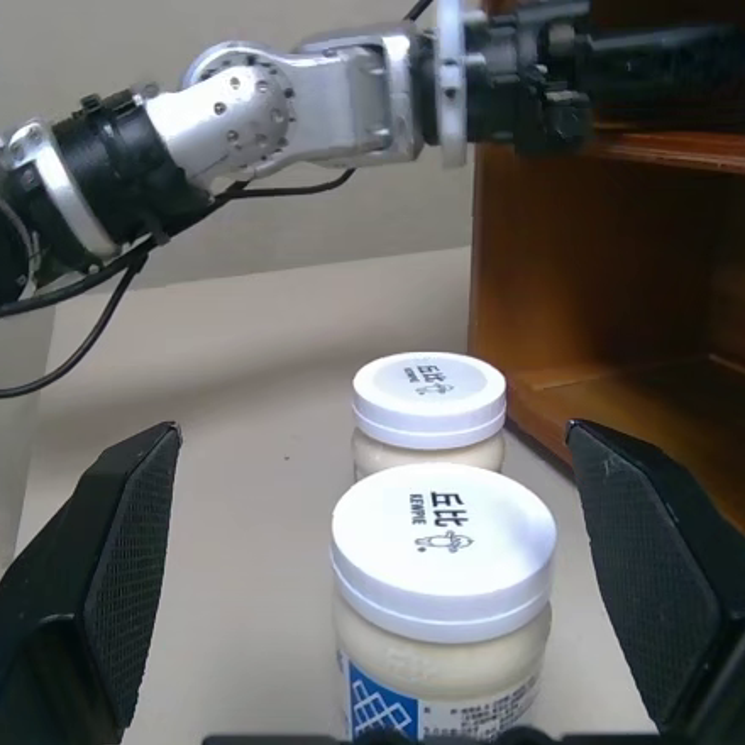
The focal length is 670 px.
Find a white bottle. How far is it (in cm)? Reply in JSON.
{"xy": [442, 546], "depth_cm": 16.1}
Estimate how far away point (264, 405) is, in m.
0.436
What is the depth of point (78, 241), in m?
0.297
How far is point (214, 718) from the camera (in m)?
0.229
